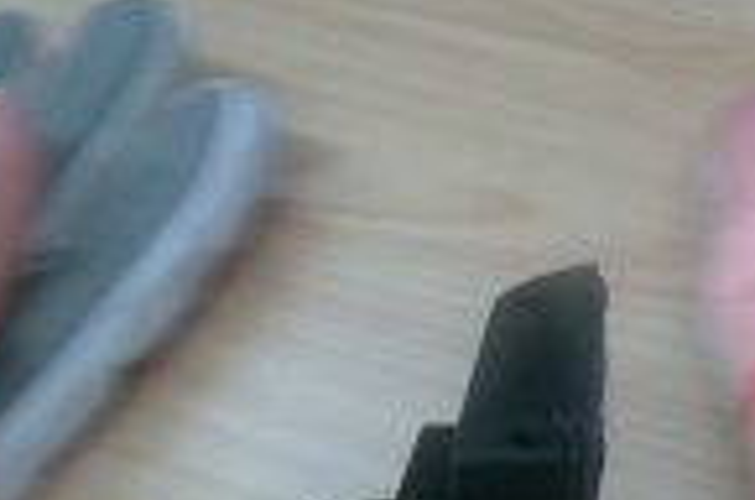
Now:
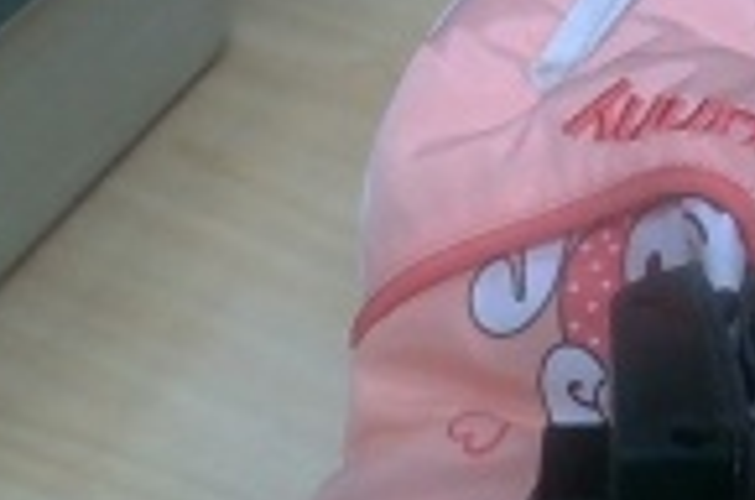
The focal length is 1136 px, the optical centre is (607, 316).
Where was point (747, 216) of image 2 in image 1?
moved
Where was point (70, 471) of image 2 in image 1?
out of view
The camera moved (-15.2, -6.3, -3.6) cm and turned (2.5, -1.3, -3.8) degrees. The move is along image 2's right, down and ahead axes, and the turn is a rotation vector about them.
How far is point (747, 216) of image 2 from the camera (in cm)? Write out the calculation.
Same point in image 1: it moved, so can't triangulate
Estimated depth ≈ 13.2 cm
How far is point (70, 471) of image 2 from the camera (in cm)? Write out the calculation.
Same point in image 1: out of view, so can't triangulate
Estimated depth ≈ 29.3 cm
